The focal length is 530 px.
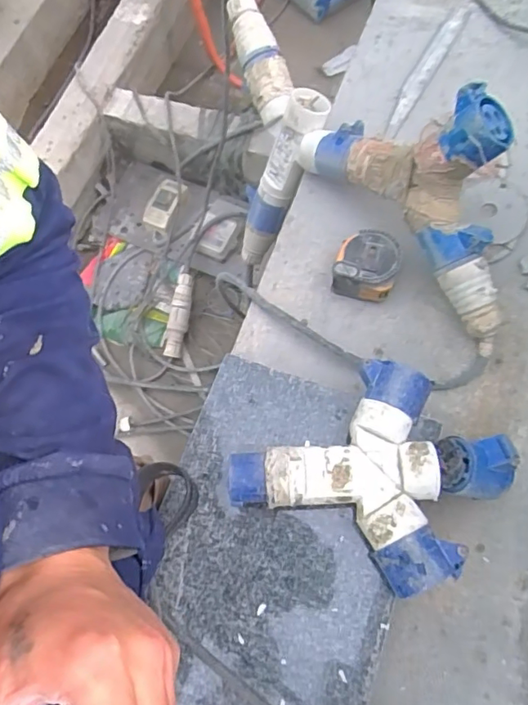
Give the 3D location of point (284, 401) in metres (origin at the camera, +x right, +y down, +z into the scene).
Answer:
(0.020, 0.047, 0.509)

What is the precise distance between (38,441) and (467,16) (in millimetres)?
735

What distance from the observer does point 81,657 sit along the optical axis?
0.202 metres

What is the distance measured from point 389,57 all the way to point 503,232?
0.282 metres

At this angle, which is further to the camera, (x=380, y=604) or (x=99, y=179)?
(x=99, y=179)

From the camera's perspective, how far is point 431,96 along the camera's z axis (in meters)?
0.653

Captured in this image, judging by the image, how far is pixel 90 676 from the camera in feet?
0.651

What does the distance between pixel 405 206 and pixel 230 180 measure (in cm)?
93.3

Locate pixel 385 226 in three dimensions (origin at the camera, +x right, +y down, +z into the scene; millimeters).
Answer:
(131, -136, 571)

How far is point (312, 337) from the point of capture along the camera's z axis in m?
0.550

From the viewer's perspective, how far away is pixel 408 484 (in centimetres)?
43.1

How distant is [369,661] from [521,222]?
464 mm

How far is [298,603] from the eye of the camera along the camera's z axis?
17.61 inches

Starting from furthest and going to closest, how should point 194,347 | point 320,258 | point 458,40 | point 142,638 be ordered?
point 194,347 > point 458,40 > point 320,258 > point 142,638

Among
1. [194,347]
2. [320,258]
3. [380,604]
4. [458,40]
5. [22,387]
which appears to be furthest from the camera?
[194,347]

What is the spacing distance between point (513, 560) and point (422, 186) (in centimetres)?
35.4

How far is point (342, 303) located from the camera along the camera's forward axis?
579 mm

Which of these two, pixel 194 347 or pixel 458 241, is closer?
pixel 458 241

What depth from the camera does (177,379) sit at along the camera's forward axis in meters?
1.300

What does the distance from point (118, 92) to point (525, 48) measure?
1016 millimetres

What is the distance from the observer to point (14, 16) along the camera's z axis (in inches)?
60.69

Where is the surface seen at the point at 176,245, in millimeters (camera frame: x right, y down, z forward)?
(-225, -273, 1357)

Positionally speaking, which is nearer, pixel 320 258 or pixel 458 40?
pixel 320 258
